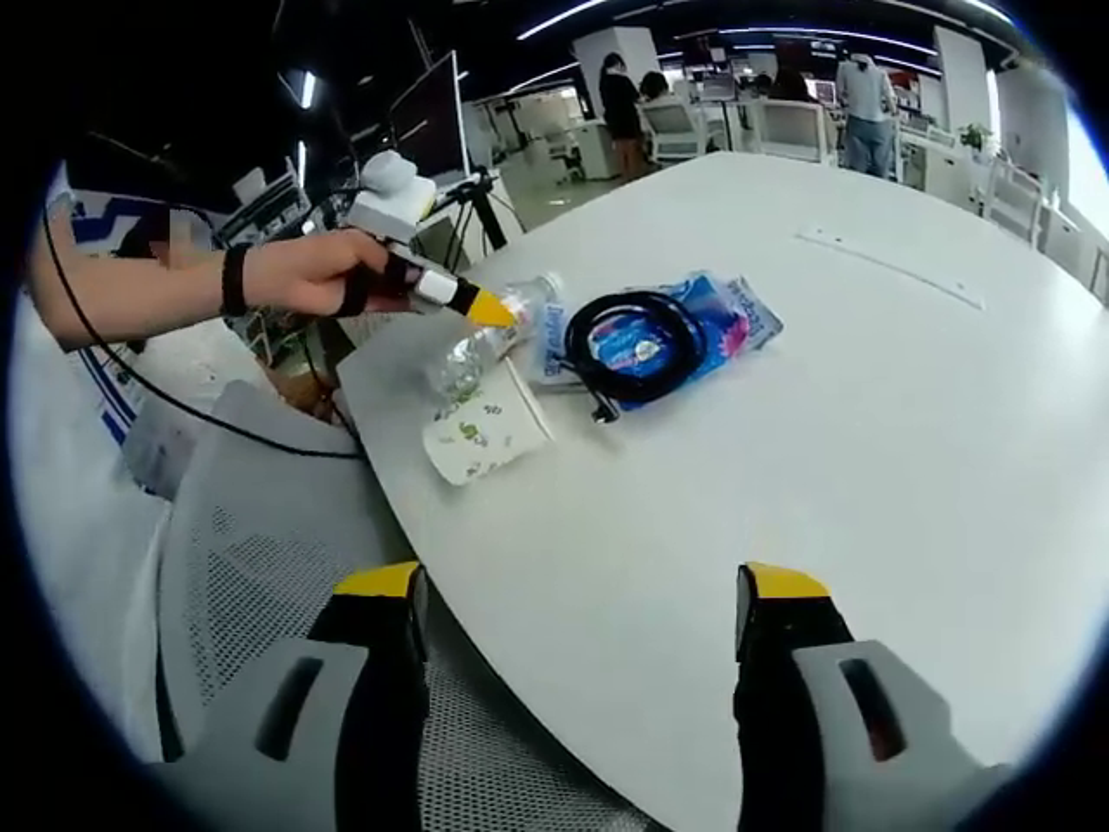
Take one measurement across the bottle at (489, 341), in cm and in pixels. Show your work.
Physical size ≈ 17.2 cm
Edges: (441, 394), (552, 274)
Apparent size = √((552 - 441)² + (394 - 274)²) = 163 px
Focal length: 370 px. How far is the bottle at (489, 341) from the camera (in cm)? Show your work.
Distance from the camera = focal length × physical size / apparent size = 370 × 17.2 / 163 = 39.0 cm
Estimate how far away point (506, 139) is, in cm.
398.4
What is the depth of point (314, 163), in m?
2.885
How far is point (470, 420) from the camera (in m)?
0.234
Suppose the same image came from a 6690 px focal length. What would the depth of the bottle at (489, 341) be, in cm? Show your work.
Distance from the camera = focal length × physical size / apparent size = 6690 × 17.2 / 163 = 705.9 cm
